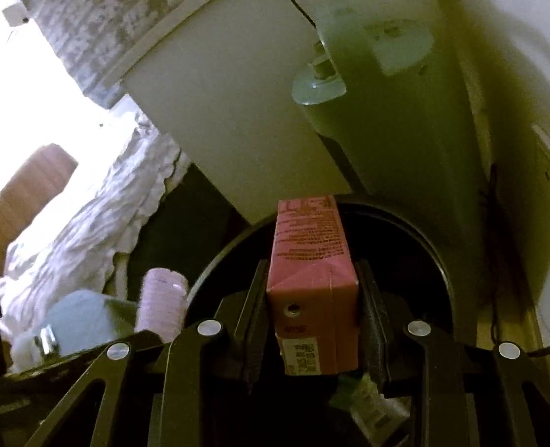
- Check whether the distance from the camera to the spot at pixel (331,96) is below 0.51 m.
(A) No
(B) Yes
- B
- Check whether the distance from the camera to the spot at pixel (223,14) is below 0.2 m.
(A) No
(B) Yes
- A
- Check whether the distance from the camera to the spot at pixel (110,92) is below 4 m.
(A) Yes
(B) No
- A
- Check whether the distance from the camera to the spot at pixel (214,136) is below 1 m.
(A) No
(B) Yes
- B
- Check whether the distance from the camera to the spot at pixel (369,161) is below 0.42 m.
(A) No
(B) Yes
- B
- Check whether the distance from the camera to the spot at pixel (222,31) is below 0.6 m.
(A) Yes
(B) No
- A
